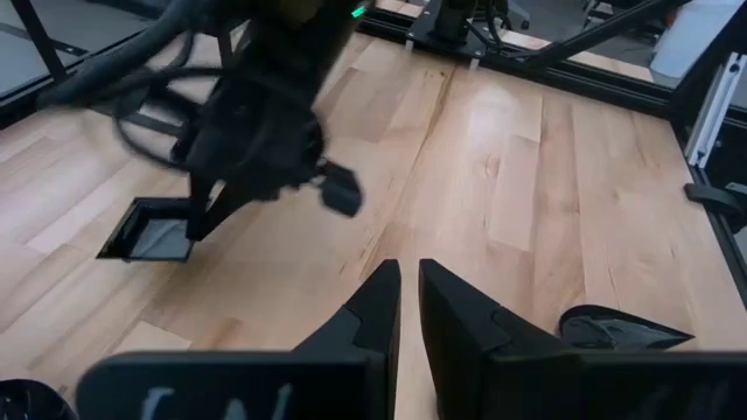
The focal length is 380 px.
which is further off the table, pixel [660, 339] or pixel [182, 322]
pixel [660, 339]
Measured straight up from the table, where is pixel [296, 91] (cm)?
14.7
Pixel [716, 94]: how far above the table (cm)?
6.4
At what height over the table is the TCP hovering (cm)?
17.4
